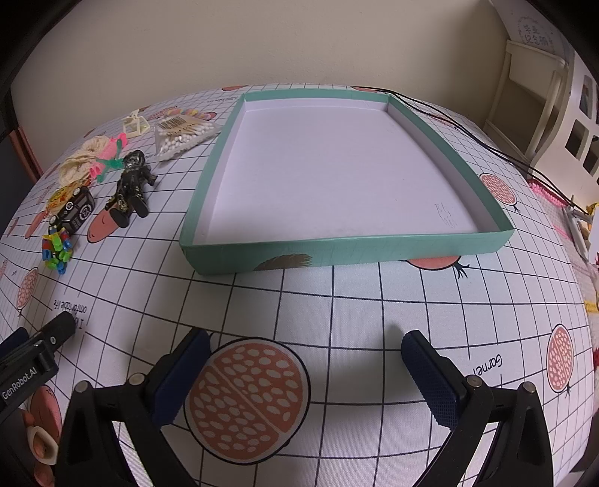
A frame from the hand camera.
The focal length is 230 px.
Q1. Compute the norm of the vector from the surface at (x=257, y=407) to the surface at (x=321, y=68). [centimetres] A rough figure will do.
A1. 60 cm

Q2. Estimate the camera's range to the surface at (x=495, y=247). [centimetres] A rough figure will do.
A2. 14 cm

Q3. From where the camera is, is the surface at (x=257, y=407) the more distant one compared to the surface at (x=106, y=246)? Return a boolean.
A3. False

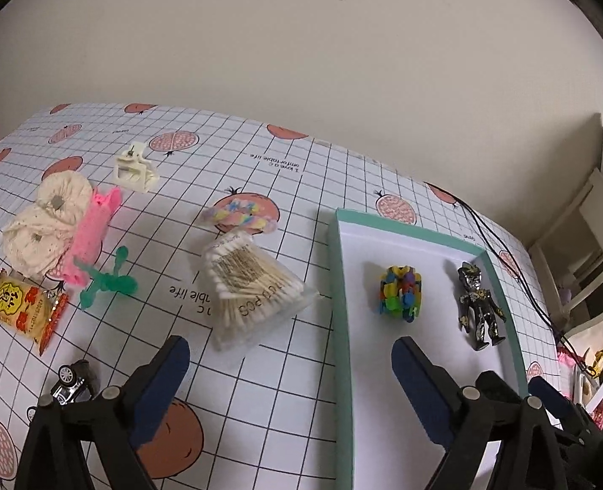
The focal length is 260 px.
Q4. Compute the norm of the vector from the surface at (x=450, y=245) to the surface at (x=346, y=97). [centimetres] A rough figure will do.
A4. 29 cm

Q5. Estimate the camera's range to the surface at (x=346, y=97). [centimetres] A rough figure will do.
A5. 39 cm

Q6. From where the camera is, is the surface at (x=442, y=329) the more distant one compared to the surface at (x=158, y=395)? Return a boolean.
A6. True

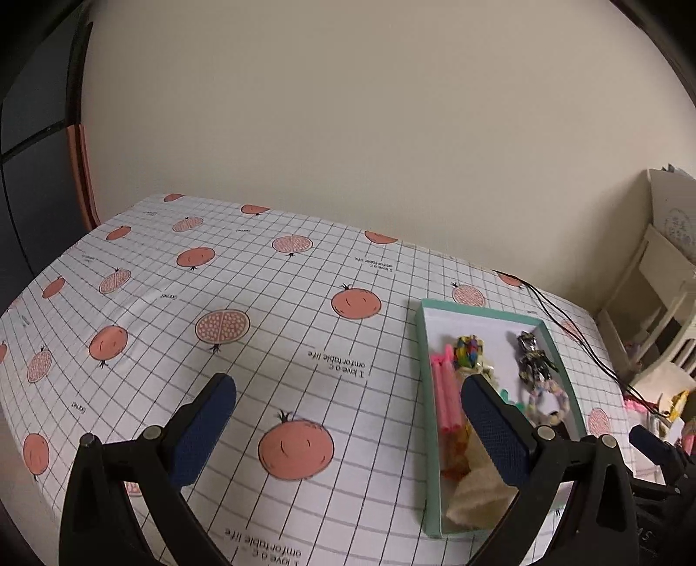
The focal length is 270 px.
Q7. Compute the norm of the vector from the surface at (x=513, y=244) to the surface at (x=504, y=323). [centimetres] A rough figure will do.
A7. 24 cm

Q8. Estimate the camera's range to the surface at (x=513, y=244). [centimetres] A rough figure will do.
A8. 50 cm

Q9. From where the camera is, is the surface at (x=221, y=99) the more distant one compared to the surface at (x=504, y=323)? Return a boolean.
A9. True

